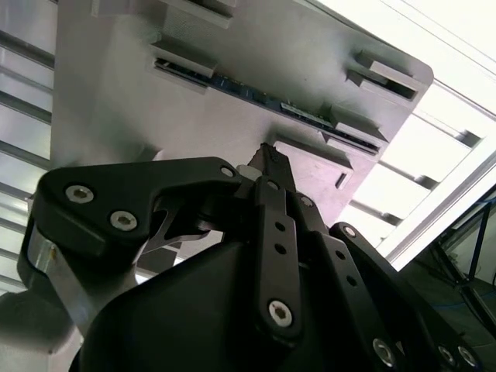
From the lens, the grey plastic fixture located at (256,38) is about 17.4 centimetres away.
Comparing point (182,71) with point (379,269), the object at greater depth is point (182,71).
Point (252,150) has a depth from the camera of 21.1 centimetres.
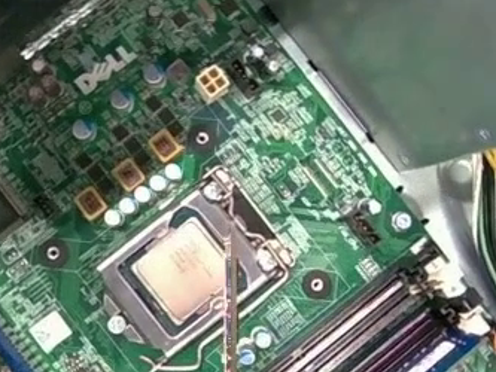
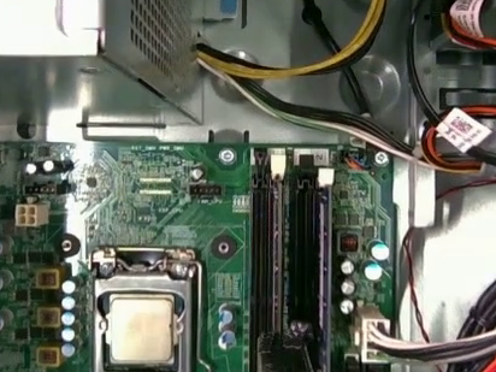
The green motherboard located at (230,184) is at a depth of 22.8 centimetres.
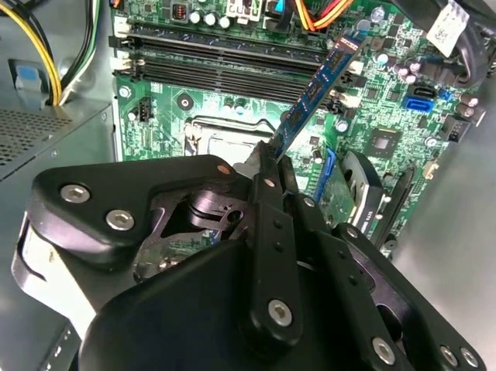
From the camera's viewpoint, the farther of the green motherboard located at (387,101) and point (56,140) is the green motherboard located at (387,101).
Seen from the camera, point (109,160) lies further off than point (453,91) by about 4.8 centimetres.
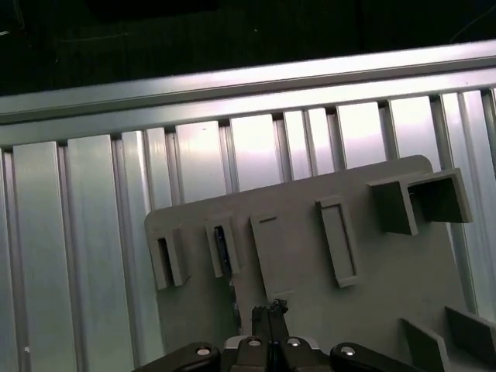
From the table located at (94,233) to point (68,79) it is 101.2 centimetres.
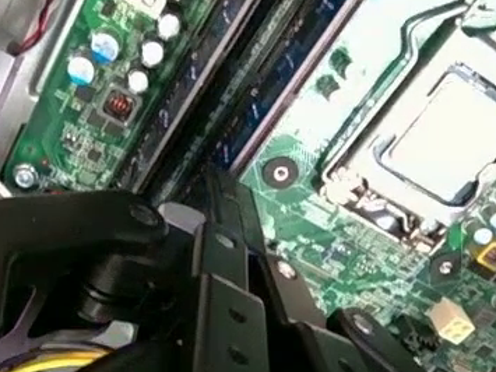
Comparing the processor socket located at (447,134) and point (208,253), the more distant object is the processor socket located at (447,134).
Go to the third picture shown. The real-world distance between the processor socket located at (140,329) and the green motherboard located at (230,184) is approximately 8.0 centimetres.
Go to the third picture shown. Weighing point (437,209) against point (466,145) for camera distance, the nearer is point (466,145).
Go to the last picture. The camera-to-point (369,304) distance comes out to 21.8 centimetres.
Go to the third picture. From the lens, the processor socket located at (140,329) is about 22.6 centimetres away.
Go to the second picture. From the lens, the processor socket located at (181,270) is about 22.8 centimetres away.
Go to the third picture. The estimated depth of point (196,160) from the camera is 22.8 centimetres.
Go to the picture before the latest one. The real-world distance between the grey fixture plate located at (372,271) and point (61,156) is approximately 23.7 centimetres.
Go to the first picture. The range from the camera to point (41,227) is 7.4 centimetres.
